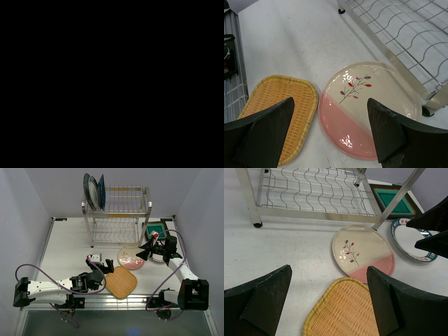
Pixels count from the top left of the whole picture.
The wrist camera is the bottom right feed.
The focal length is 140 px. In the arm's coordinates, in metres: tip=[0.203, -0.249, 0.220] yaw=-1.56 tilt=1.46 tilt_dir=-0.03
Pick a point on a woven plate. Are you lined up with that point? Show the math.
Woven plate: at (343, 311)
Where the gripper would land if lowered vertically: (304, 306)
Error right in the picture ~ 0.090 m
Error up in the picture ~ -0.009 m
Picture right, in the arm's axes = (cos(yaw), sin(yaw)) = (cos(-1.56), sin(-1.56)) = (0.011, -1.000)
Picture up, in the arm's axes = (-sin(yaw), cos(yaw)) = (1.000, 0.011)
Move = error right * picture right + error up * picture up = 0.090 * (0.011, -1.000) + (-0.009) * (1.000, 0.011) = (-0.008, -0.090) m
New position = tip + move = (0.203, -0.249) + (-0.008, -0.090) = (0.195, -0.339) m
Distance to move = sqrt((-0.008)**2 + (-0.090)**2) = 0.090 m
Lined up (within 0.02 m)? 0.090 >= 0.02, so no
